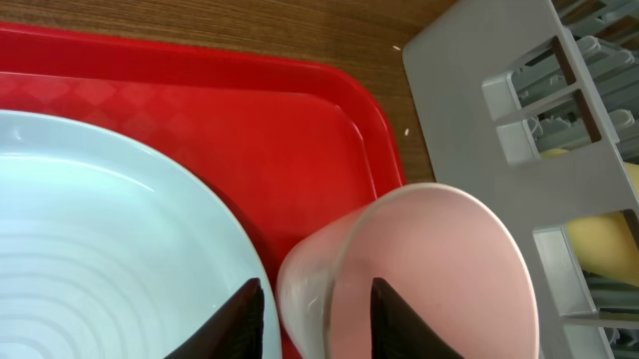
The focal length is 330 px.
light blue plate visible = Yep
